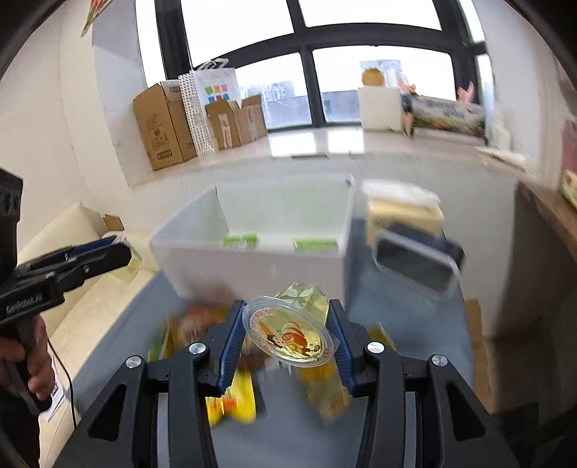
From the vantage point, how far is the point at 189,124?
782mm

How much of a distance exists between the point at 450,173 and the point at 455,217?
11.7cm

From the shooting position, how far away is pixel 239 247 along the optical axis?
23.1 cm

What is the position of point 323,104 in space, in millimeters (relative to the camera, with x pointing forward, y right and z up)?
(865, 182, 675)

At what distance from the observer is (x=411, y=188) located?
0.300 metres

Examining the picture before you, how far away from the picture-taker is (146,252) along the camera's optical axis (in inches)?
33.02

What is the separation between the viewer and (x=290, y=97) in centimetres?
88.7

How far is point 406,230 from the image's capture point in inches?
11.25

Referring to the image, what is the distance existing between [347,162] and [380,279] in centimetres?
28.8

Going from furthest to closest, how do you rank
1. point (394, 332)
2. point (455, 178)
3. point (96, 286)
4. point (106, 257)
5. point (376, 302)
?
point (96, 286)
point (455, 178)
point (376, 302)
point (394, 332)
point (106, 257)

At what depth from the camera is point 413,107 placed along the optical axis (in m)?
0.529

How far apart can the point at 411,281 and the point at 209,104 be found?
2.963ft

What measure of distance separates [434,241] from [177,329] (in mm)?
368

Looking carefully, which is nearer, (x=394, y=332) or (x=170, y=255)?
(x=394, y=332)

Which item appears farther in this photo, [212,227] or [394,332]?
[212,227]

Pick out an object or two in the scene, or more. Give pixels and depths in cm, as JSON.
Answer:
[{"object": "grey table", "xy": [397, 324], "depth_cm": 24.4}, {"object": "dark tray", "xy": [418, 266], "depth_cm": 26.3}]

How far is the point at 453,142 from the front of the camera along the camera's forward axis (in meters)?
0.500

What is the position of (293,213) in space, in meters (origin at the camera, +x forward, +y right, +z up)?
(0.420, 0.016, 0.067)
